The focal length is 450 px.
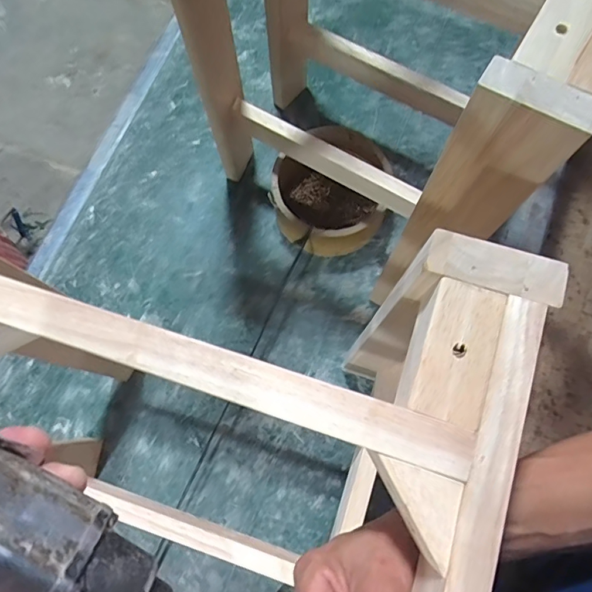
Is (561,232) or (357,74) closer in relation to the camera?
(357,74)

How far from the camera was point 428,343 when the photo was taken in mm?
259

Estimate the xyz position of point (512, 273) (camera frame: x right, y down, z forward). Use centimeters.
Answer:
(12.9, -1.3, 26.9)

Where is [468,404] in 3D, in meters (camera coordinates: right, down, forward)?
(0.096, 0.060, 0.250)

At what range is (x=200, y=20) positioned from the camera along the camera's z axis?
0.571 m

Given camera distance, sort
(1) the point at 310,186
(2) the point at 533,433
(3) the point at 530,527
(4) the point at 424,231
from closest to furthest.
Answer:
(3) the point at 530,527 → (4) the point at 424,231 → (1) the point at 310,186 → (2) the point at 533,433

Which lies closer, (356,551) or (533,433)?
(356,551)

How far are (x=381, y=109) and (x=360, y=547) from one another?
0.846 m

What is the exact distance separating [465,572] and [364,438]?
81 millimetres

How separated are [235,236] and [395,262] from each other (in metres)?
0.350

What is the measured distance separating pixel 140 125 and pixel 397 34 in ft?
1.838

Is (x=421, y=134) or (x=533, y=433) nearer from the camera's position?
(x=421, y=134)

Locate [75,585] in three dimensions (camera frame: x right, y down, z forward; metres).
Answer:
(-0.088, 0.115, 0.179)

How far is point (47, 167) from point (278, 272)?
1.229 metres

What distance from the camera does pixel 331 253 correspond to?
858mm

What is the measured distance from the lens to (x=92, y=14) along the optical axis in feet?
5.545

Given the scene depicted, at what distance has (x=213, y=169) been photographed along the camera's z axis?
2.995 feet

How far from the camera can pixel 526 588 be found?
15.20 inches

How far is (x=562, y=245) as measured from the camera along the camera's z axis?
1.457 m

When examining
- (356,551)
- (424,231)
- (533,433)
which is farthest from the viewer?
(533,433)

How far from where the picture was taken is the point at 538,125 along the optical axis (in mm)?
308

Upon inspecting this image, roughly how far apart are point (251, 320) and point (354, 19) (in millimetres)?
691

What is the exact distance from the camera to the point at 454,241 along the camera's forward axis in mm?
278
